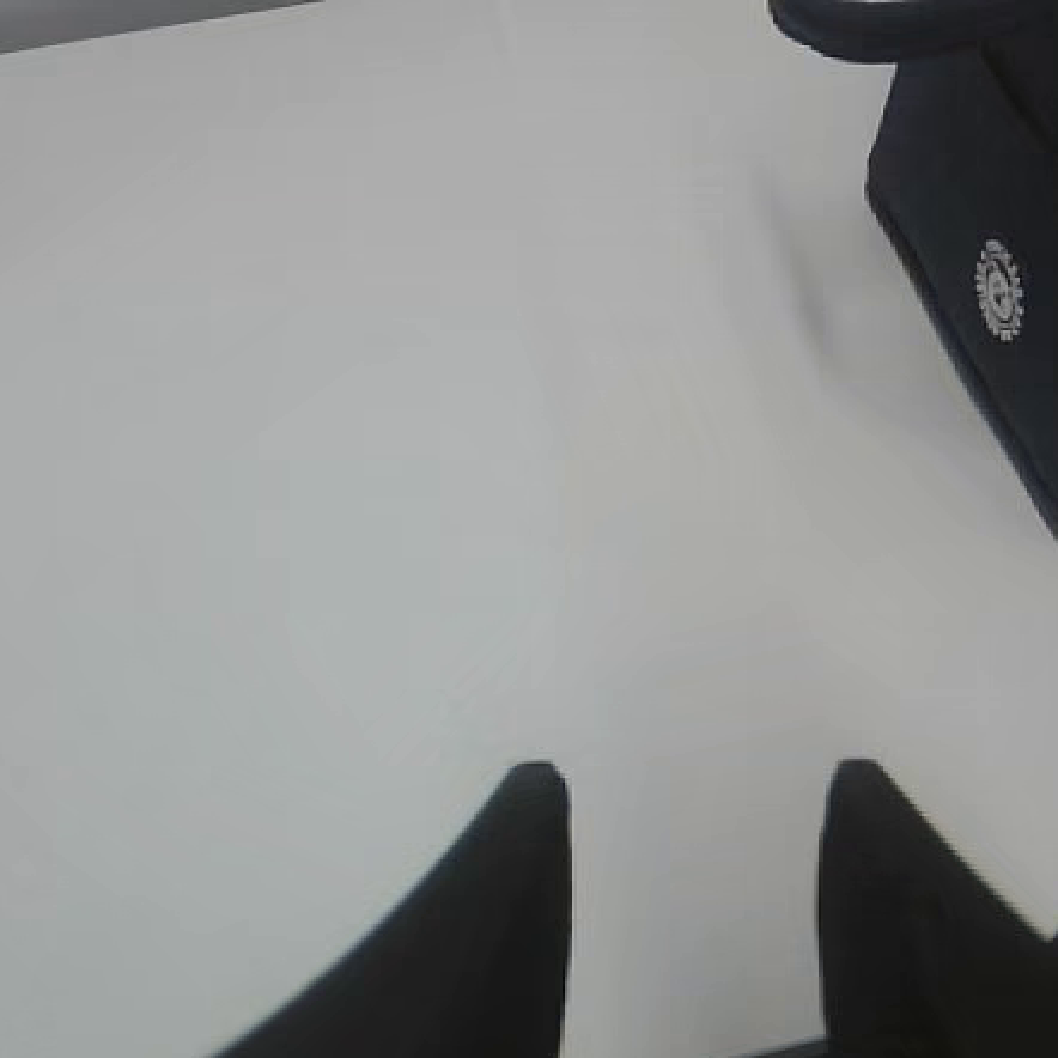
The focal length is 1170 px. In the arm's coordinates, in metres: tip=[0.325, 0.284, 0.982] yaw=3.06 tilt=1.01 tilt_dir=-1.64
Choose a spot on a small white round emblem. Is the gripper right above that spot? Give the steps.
Small white round emblem: pixel (1001, 283)
Spot straight below the gripper: below the picture
Gap right in the picture: about 0.109 m
Gap up in the picture: about 0.280 m
Picture right, in the arm's axes = (cos(yaw), sin(yaw)) = (cos(3.06), sin(3.06)) = (-0.997, 0.082)
Picture up, in the arm's axes = (-sin(yaw), cos(yaw)) = (-0.082, -0.997)
Move = gap right * picture right + gap up * picture up = 0.109 * (-0.997, 0.082) + 0.280 * (-0.082, -0.997) = (-0.132, -0.270) m
Goal = tip + move = (0.325, 0.284) + (-0.132, -0.270) = (0.193, 0.014) m
Distance to move = sqrt((-0.132)^2 + (-0.270)^2) = 0.301 m
Lined up (within 0.02 m)? 0.301 >= 0.02, so no
